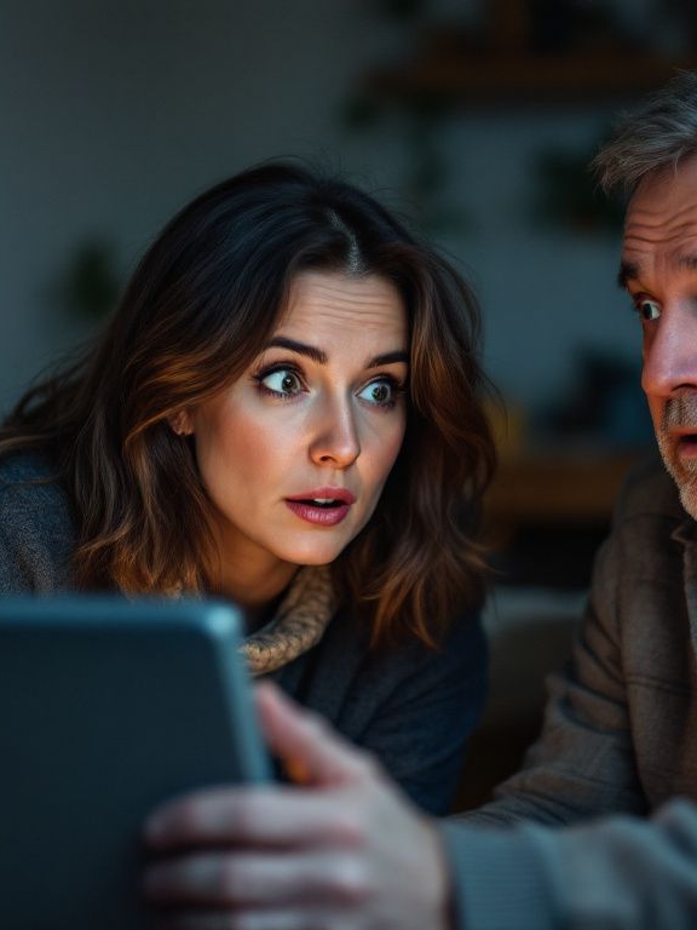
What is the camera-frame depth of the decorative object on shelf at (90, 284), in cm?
438.3
